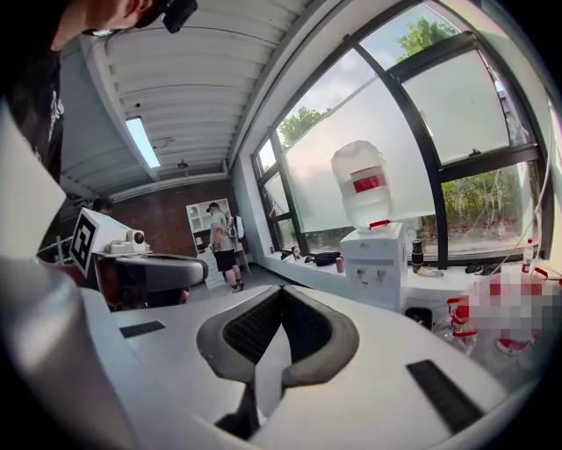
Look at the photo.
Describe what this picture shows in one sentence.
A fisheye view over a white gripper with dark-edged jaws shows a room with large windows, a water dispenser topped by a big bottle, and people in the room.
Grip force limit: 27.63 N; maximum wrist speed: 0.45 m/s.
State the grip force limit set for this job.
The grip force limit is 27.63 N.
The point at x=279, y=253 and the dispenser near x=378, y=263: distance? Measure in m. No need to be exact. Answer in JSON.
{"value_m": 2.1}
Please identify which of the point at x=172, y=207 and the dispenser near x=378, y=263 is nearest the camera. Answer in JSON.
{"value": "dispenser near x=378, y=263"}
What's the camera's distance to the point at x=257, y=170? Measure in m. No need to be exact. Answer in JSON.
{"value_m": 2.8}
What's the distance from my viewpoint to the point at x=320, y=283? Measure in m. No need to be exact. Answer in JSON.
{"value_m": 1.4}
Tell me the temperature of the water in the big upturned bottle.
I can't tell the water's temperature from a photo.
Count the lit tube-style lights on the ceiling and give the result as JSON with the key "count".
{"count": 1}
